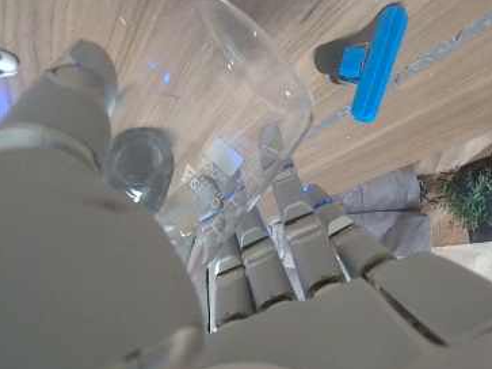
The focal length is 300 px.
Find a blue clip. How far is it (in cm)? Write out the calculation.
Location: (366, 65)
Endpoints: (345, 52), (391, 67)
Apparent size = √((391 − 345)² + (67 − 52)²) = 48 px
Actual size ≈ 3.8 cm
Depth = focal length × actual size ÷ apparent size = 300 × 3.8 ÷ 48 = 23.8 cm
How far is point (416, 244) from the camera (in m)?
0.53
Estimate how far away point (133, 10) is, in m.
0.20
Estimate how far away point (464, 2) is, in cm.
23.4
